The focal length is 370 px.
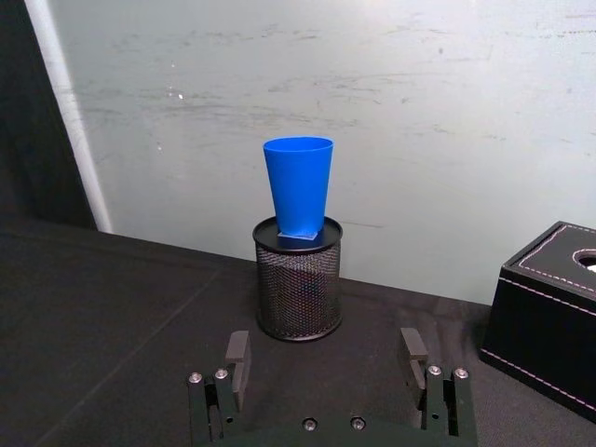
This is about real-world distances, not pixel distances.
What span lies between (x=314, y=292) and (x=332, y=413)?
0.318 feet

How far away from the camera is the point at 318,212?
1.098ft

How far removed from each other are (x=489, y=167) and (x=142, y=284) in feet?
1.734

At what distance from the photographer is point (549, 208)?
0.557 m

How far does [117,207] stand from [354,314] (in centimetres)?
82.2

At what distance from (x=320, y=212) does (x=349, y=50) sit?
1.220ft

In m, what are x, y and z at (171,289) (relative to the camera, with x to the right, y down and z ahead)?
(-0.149, 0.077, 0.434)

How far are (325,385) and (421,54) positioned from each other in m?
0.487

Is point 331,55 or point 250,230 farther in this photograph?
point 250,230

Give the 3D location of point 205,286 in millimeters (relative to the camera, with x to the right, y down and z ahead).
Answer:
(-110, 74, 437)

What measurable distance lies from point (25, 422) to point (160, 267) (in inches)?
8.90

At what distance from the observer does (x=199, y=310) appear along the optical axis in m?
0.395

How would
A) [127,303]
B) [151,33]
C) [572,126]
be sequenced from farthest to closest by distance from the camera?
[151,33]
[572,126]
[127,303]

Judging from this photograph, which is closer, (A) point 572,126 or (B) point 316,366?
(B) point 316,366

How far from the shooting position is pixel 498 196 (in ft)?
1.905

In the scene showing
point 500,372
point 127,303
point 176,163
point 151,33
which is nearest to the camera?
point 500,372

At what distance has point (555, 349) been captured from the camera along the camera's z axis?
26.6 centimetres

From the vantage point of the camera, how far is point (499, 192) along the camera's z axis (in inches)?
22.73

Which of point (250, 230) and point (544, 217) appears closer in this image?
point (544, 217)

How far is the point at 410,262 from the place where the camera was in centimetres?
69.2

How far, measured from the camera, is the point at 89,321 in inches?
15.04

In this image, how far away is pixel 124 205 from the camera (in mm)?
966

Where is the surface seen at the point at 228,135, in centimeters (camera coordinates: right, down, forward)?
(-14.0, -18.0, 74.5)
